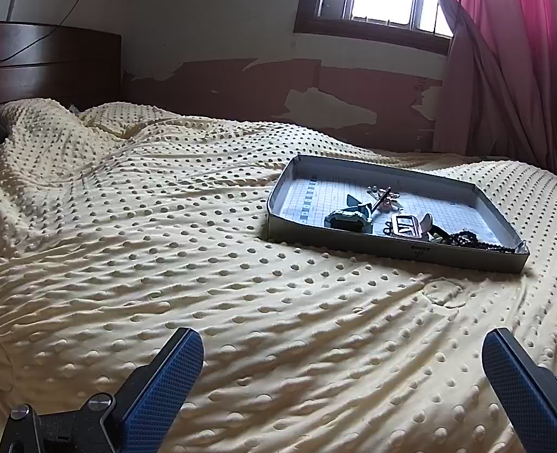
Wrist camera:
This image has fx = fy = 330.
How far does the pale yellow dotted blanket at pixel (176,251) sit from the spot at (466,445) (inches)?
11.5 in.

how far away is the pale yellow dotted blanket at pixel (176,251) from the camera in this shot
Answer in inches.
12.3 in.

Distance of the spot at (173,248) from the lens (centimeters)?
31.6 cm.

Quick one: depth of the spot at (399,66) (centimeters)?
115.2 cm.

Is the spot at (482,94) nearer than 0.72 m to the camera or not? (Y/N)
N.

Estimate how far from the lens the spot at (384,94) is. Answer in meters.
1.207 m.

